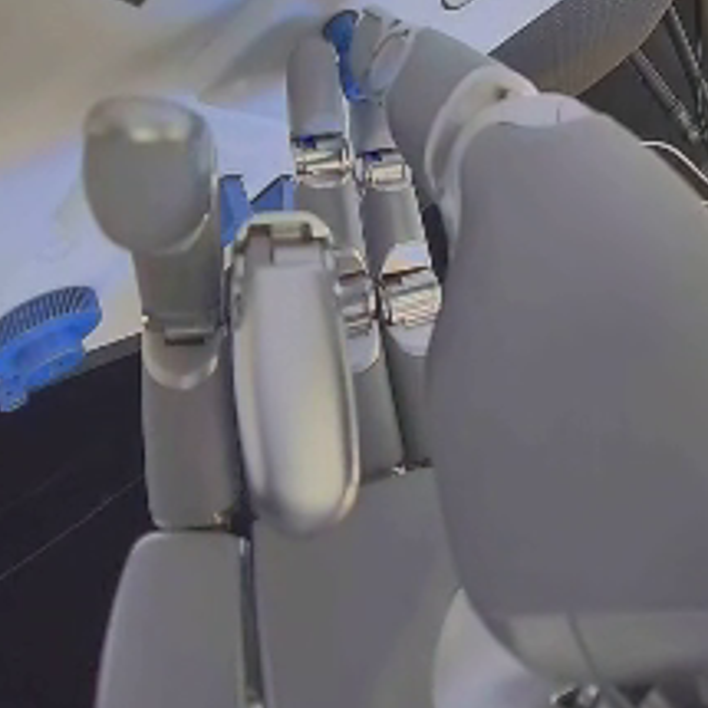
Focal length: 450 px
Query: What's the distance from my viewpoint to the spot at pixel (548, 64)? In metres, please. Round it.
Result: 0.31 metres
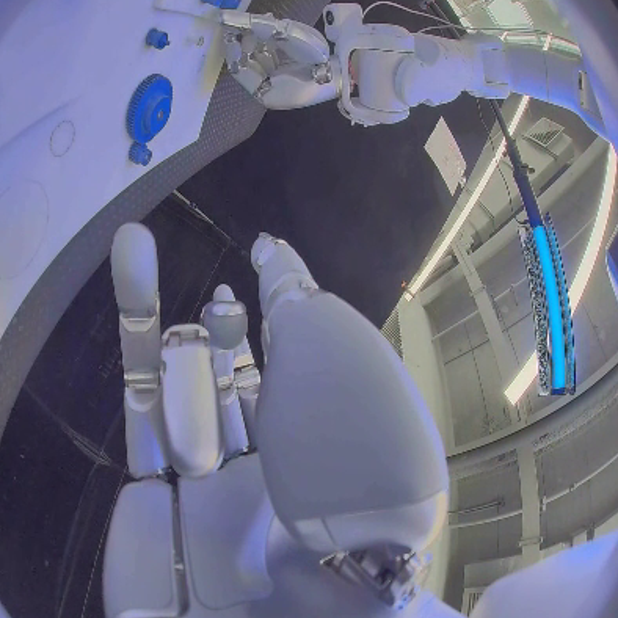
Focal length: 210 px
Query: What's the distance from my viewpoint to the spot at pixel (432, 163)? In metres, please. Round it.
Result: 0.92 metres
